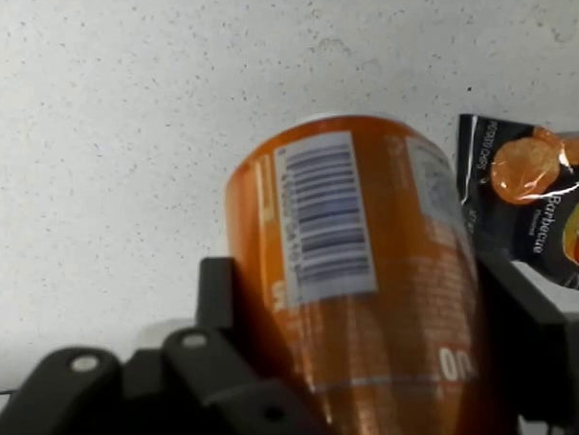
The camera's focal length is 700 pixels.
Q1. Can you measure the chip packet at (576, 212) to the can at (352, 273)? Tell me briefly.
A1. Roughly 406 millimetres in a straight line.

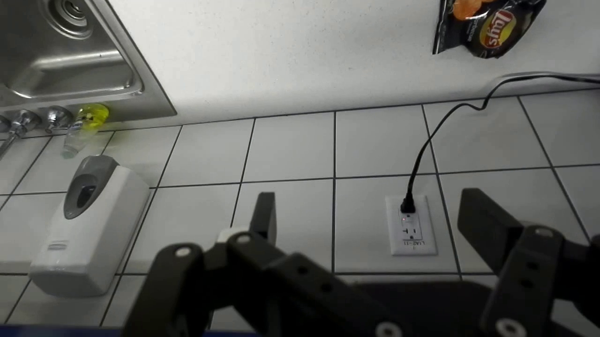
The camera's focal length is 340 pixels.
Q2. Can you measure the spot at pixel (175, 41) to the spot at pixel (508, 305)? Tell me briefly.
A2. Roughly 764 millimetres in a straight line.

